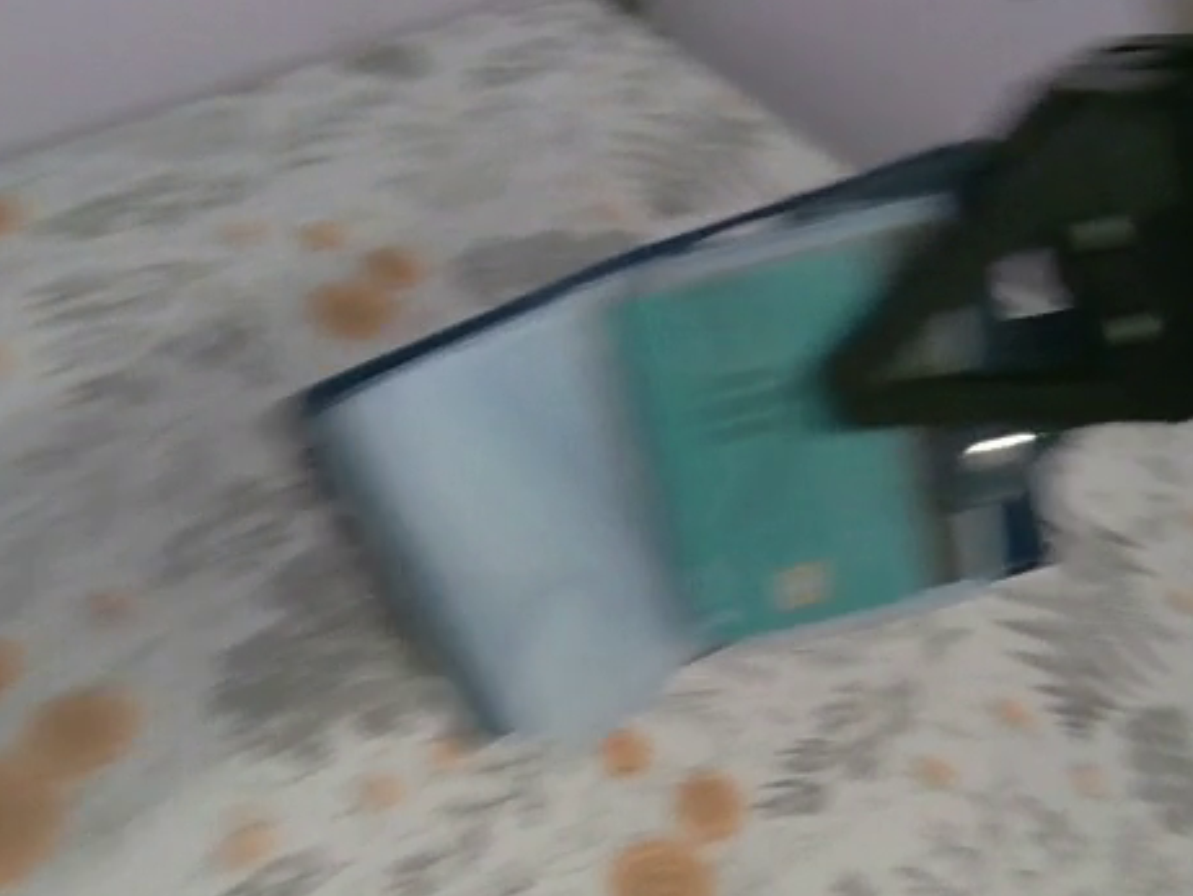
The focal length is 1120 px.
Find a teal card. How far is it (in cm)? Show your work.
Location: (800, 521)
Edges: (750, 266), (819, 619)
Apparent span = √((819 − 750)² + (619 − 266)²) = 360 px
Actual span ≈ 8.3 cm
Depth = focal length × actual span / apparent span = 1120 × 8.3 / 360 = 25.8 cm
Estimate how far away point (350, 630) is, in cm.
42.3
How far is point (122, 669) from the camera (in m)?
0.385
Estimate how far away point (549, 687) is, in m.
0.249
